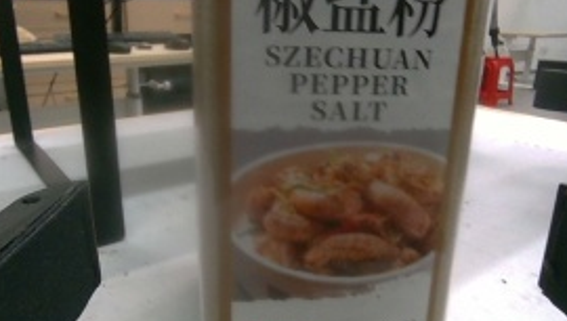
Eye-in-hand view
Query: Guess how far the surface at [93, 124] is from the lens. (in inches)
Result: Maybe 7.7 in.
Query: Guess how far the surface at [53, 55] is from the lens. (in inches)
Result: Maybe 46.2 in.
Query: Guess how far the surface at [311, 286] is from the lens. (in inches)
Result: Maybe 4.3 in.
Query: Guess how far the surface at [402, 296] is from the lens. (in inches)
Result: Maybe 4.5 in.
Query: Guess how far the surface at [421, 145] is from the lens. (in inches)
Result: Maybe 4.1 in.
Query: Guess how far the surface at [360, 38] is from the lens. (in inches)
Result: Maybe 3.8 in.
